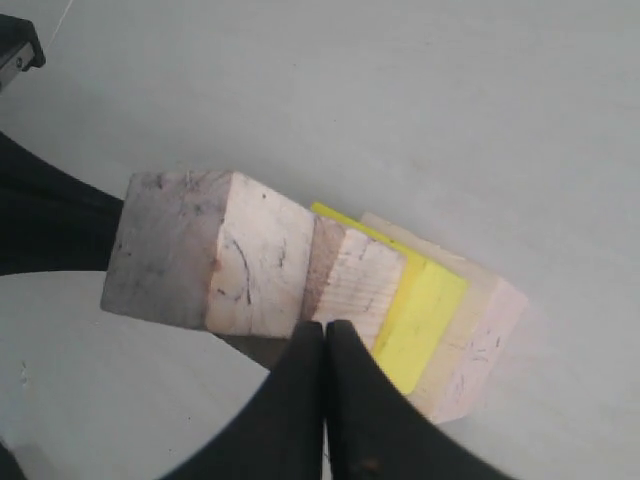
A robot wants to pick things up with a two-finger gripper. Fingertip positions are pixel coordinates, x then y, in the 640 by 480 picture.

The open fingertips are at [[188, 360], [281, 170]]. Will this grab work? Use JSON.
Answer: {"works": true}

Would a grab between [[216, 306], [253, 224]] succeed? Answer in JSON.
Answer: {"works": false, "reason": "too_narrow"}

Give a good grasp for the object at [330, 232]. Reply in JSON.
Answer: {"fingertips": [[206, 370], [272, 164]]}

